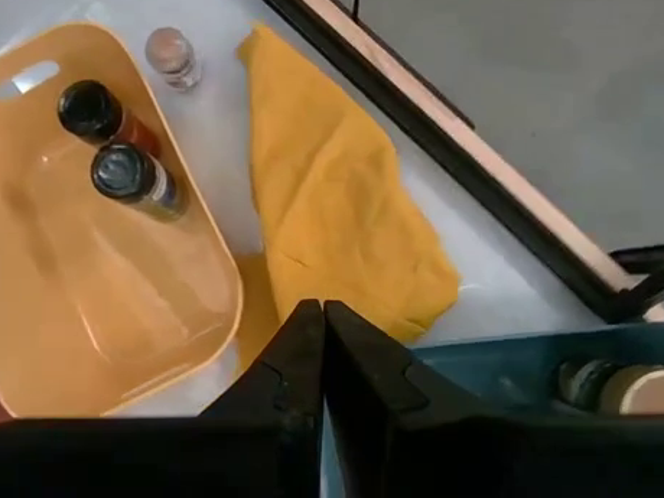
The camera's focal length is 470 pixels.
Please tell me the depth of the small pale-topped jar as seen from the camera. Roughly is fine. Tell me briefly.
Roughly 407 millimetres from the viewpoint.
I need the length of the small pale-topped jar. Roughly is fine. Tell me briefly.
Approximately 62 millimetres.
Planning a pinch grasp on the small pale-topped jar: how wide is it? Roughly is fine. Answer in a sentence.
I'd say 40 millimetres.
